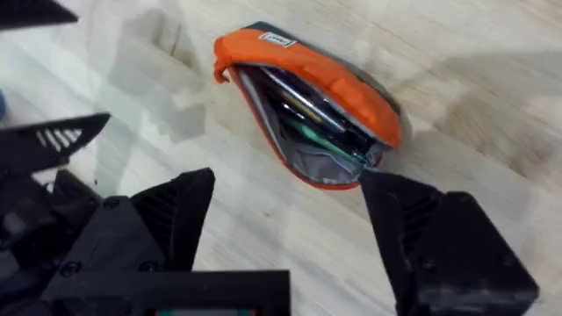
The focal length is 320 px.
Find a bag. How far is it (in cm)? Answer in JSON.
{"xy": [328, 121], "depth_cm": 34.7}
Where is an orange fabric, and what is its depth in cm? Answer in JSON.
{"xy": [241, 47], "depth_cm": 33.2}
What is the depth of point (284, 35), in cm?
38.8
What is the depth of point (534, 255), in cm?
33.3
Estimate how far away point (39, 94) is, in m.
0.58
